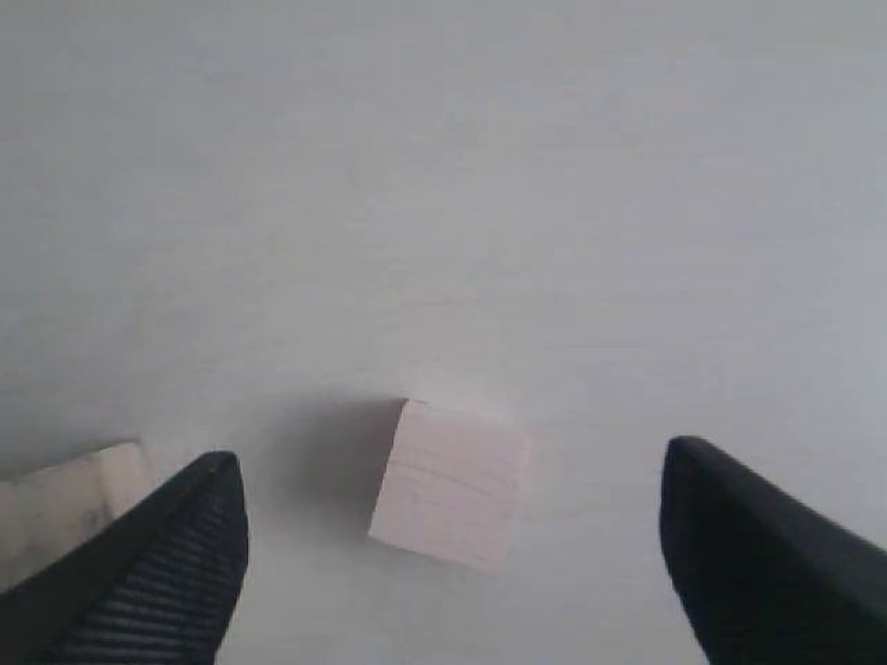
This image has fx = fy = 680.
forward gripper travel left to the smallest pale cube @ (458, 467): 7.2 centimeters.
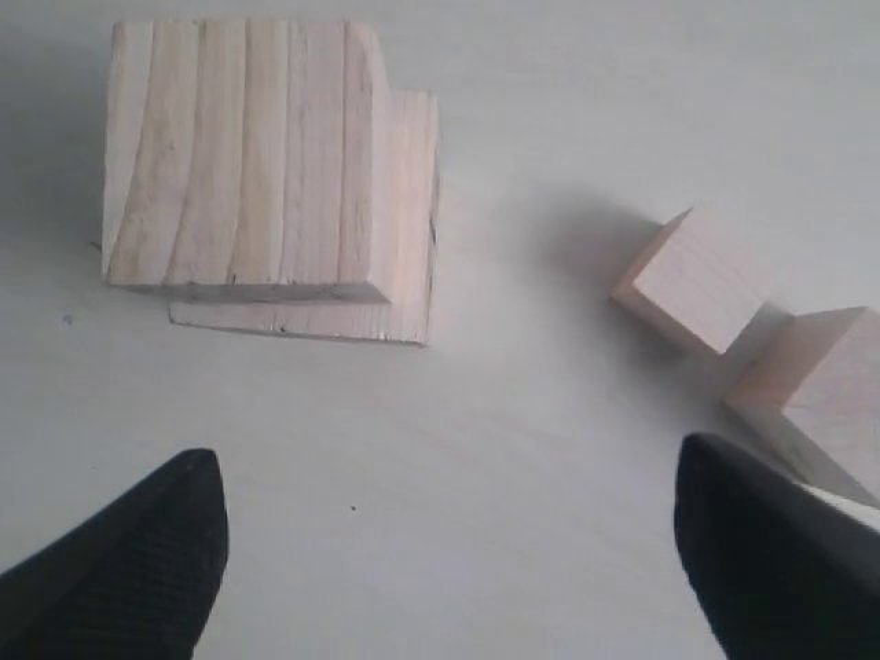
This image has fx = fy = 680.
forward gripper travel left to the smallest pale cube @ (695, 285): 13.0 centimeters.
